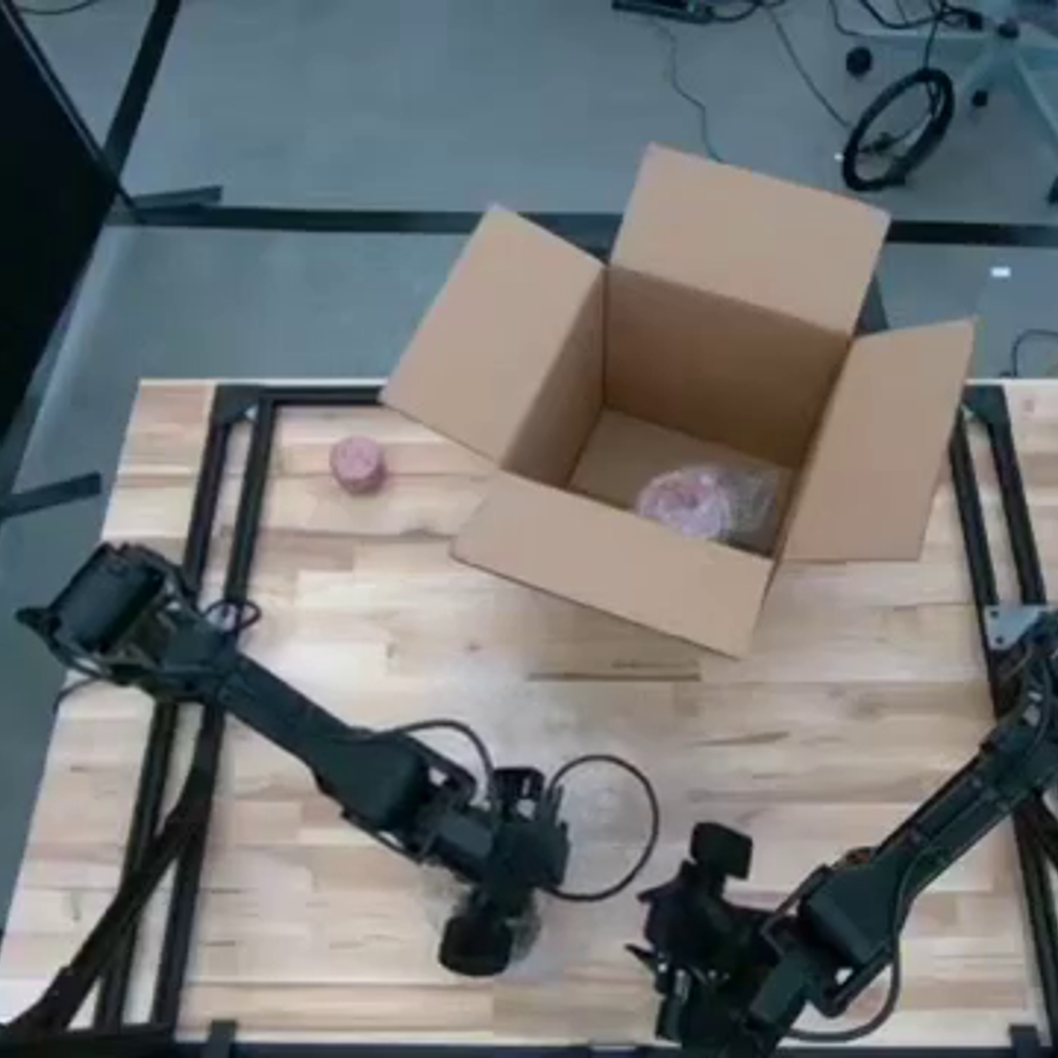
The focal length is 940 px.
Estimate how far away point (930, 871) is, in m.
0.664
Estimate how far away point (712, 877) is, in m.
0.842
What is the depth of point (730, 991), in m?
0.690
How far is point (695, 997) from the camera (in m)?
0.792
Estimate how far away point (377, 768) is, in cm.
73.5
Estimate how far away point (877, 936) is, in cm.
67.6
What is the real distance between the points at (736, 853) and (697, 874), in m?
0.042
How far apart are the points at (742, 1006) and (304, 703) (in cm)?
38.9
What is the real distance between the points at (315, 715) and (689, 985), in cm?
39.7
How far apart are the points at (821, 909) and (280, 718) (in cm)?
42.4
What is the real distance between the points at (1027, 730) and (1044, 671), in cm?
5.6
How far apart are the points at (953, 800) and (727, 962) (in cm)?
24.1
